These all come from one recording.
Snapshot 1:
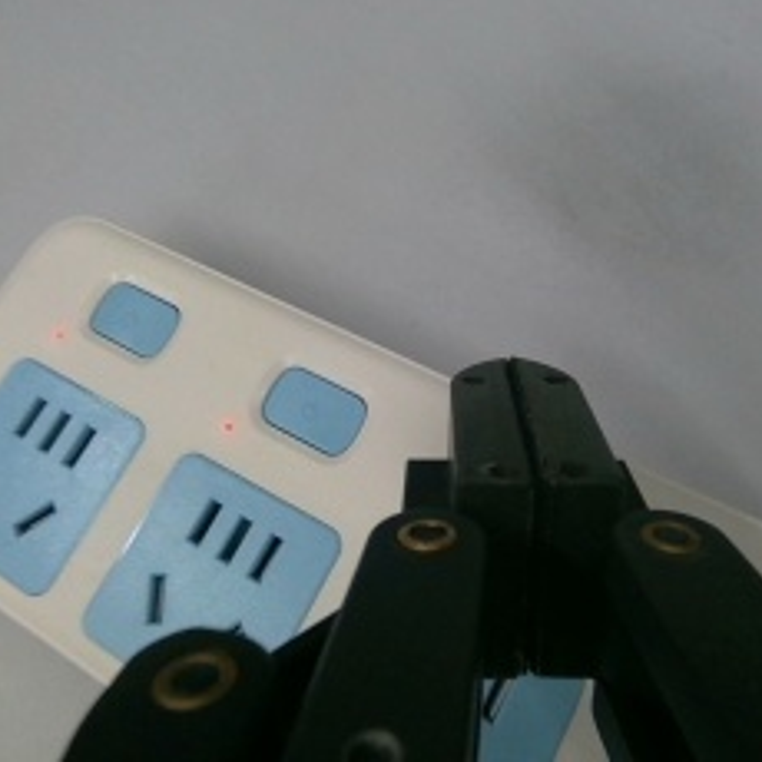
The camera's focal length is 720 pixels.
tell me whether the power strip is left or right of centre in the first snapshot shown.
left
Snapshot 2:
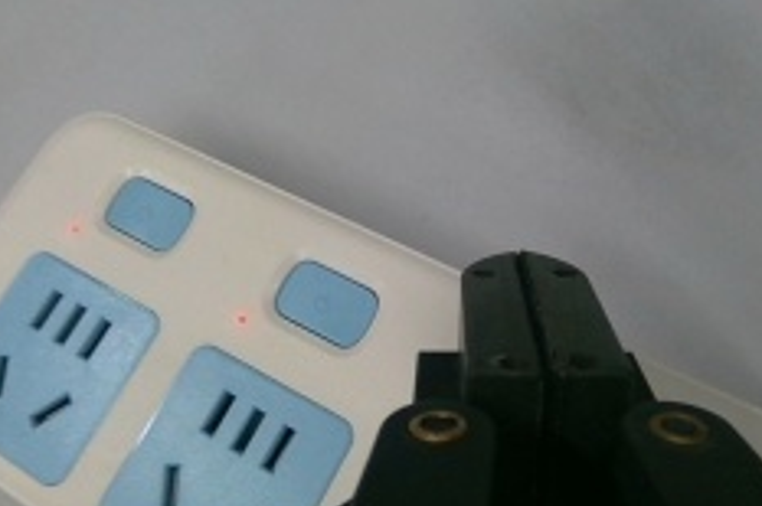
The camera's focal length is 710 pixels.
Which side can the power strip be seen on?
left
